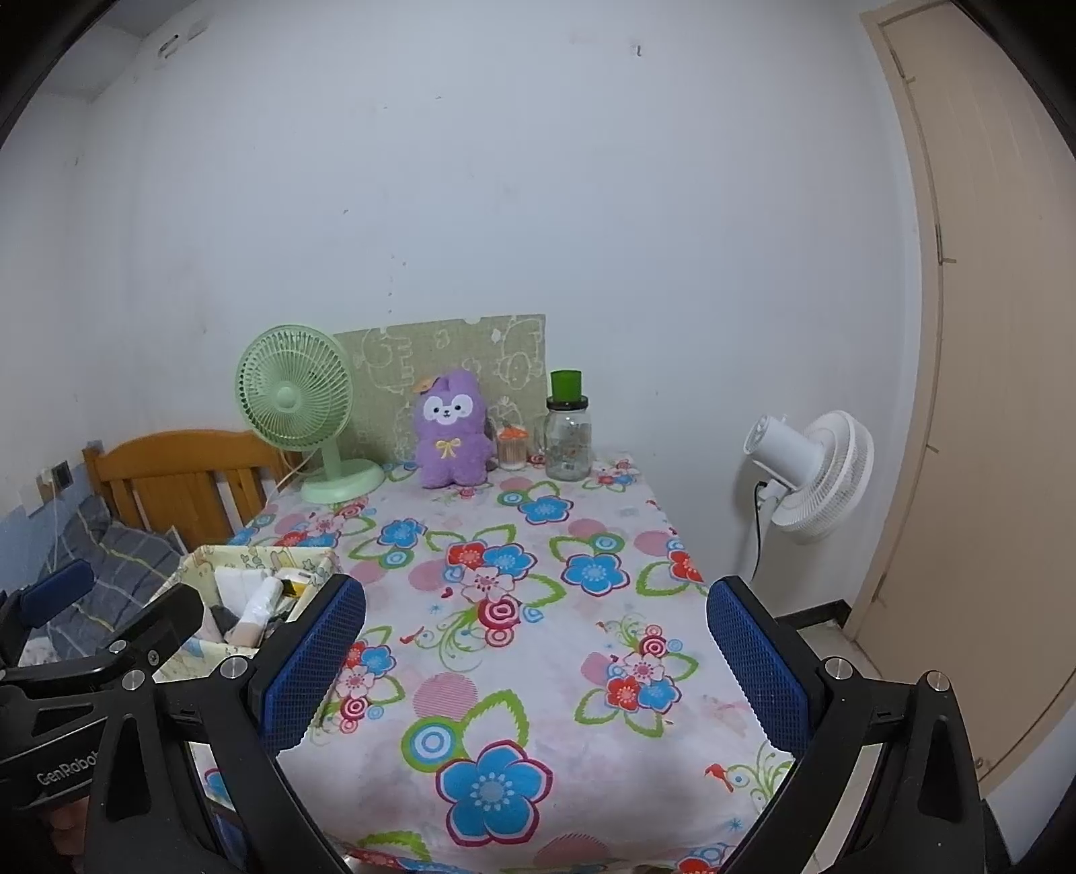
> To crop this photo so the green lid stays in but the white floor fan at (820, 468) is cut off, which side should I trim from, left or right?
right
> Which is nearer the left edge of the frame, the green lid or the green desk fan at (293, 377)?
the green desk fan
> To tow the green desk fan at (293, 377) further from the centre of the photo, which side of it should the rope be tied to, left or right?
left
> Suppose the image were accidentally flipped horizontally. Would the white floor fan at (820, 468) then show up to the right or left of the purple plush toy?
left
